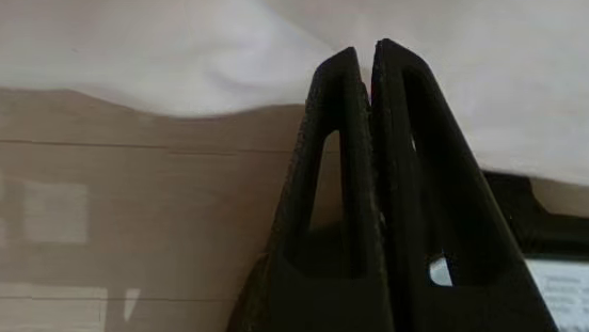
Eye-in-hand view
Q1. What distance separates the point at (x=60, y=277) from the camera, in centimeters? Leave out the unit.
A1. 79.4

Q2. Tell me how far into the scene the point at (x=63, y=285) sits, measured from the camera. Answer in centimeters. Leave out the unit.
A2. 80.0

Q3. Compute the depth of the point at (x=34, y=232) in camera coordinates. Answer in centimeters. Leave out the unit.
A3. 76.4

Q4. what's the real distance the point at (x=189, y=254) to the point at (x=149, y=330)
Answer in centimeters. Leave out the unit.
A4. 11.6

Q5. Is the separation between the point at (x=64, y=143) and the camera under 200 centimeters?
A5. yes

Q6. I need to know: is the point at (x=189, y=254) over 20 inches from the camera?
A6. yes

